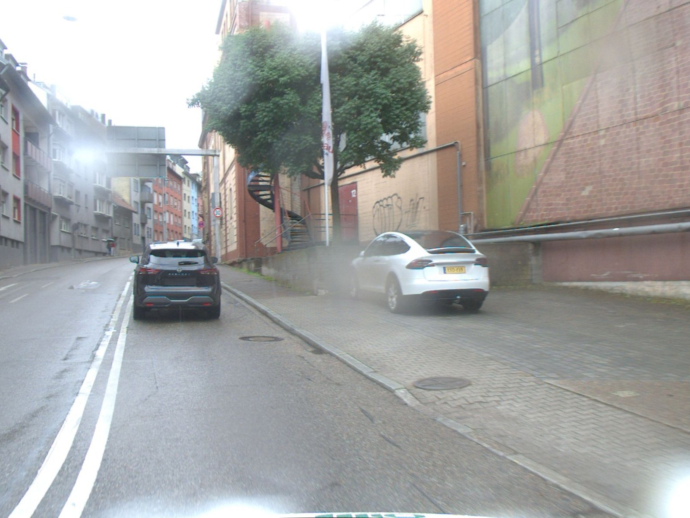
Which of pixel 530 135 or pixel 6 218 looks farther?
pixel 6 218

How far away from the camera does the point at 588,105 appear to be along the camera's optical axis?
770 inches

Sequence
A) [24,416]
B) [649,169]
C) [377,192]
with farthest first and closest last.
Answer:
1. [377,192]
2. [649,169]
3. [24,416]

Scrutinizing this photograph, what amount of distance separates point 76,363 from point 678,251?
13788 millimetres

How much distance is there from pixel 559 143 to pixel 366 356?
1277 cm

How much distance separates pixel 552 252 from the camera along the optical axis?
20599 millimetres

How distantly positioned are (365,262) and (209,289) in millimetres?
4379

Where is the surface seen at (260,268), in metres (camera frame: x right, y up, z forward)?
(-3.86, -0.42, 31.68)

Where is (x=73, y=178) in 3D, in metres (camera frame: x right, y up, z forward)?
(-24.82, 7.02, 63.11)

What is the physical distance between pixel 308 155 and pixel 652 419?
1532cm

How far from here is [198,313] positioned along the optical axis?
1397cm

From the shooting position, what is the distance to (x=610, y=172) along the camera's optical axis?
62.2 ft

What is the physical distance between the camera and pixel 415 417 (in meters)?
7.06

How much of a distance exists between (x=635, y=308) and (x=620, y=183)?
3639 millimetres

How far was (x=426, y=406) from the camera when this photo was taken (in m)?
7.47

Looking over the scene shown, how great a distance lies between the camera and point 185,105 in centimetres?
2188

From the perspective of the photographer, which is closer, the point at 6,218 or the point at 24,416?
the point at 24,416

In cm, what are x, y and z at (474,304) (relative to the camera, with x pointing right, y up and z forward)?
(262, -88, 1416)

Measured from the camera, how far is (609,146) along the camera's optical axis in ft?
62.1

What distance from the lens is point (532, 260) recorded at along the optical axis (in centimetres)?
2073

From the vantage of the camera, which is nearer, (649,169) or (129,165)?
(649,169)

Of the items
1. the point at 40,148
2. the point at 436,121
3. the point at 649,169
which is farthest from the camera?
the point at 40,148

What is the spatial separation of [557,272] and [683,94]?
5.78m
